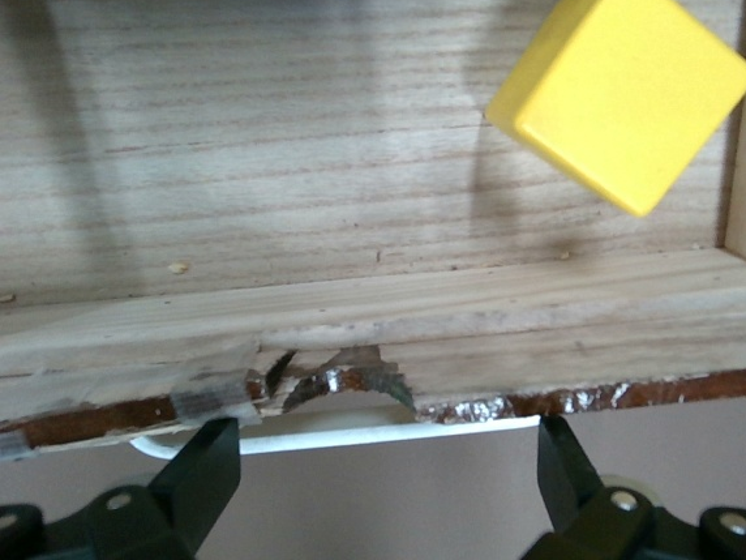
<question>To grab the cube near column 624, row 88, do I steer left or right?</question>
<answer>right</answer>
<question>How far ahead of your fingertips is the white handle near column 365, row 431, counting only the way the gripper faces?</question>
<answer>about 18 millimetres</answer>
